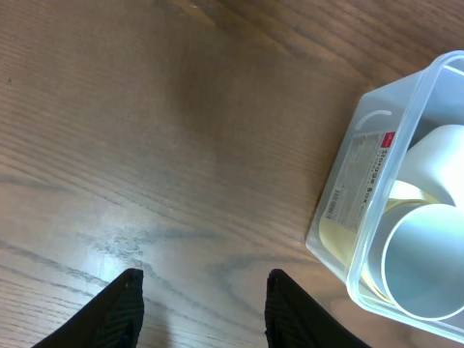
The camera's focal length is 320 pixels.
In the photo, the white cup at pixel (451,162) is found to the right of the gripper.
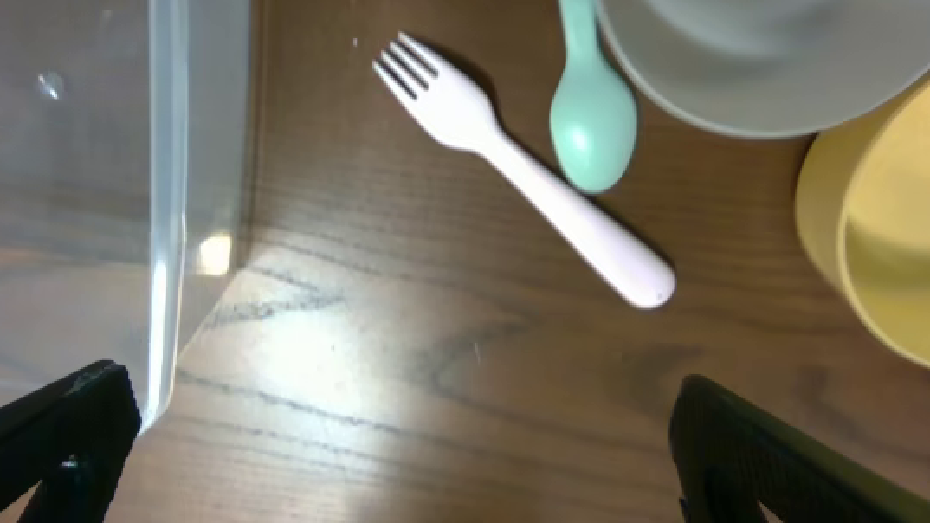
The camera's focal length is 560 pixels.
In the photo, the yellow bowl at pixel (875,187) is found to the right of the gripper.
